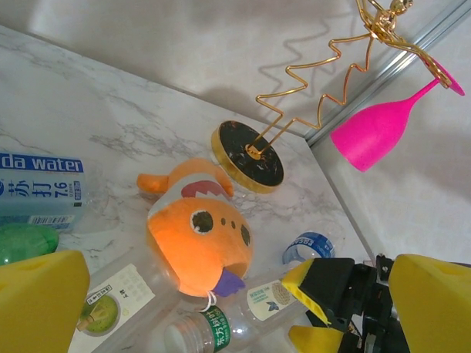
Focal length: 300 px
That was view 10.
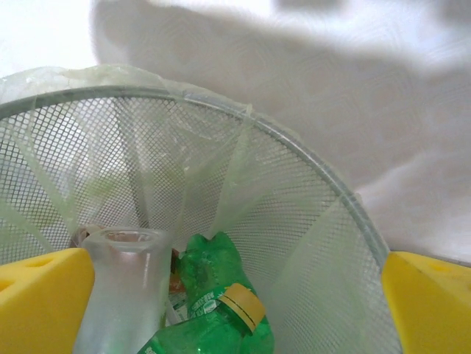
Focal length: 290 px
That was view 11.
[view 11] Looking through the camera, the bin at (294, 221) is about 0.20 m away.
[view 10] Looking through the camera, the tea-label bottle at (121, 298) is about 0.22 m away.
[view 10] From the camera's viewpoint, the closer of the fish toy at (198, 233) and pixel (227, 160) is the fish toy at (198, 233).
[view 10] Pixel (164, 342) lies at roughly 0.28 m from the camera.
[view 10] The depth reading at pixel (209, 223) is 0.28 m.
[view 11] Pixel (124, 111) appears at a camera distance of 0.20 m.
